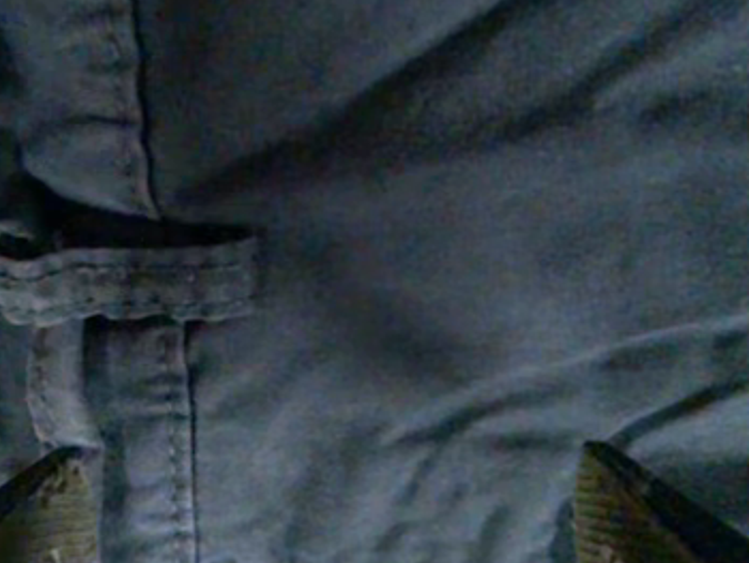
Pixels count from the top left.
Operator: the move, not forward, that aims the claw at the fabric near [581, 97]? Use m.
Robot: Right: 0.045 m, then up: 0.040 m.
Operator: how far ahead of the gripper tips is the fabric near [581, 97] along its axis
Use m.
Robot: 0.054 m.
